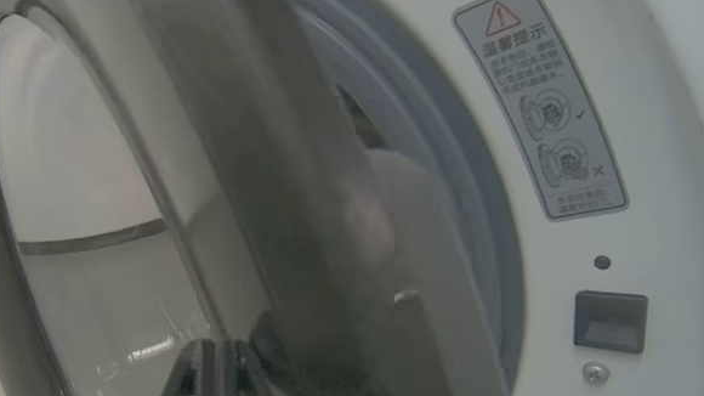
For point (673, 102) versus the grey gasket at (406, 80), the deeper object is the grey gasket at (406, 80).
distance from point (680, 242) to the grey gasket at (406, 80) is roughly 0.107 metres
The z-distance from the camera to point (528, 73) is 0.231 metres.
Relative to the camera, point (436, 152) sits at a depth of 0.250 metres.
